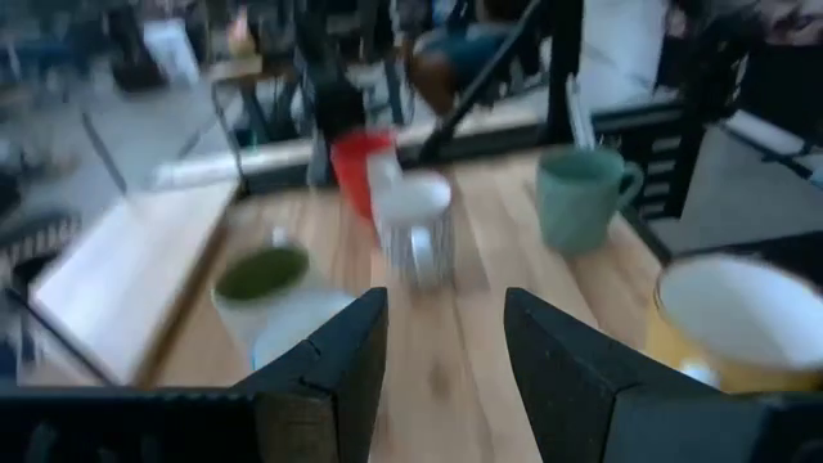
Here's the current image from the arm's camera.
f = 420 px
After swapping the positions of the handle @ <421, 236> and the mug @ <584, 190> in an editor, which side of the mug @ <584, 190> is the handle @ <421, 236> on, right or left? Answer in JSON.
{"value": "right"}

If the mug @ <584, 190> were shoved sideways into the handle @ <421, 236>, which side of the mug @ <584, 190> would take the hit, right or left, as the camera sees it? Answer in JSON.
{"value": "left"}

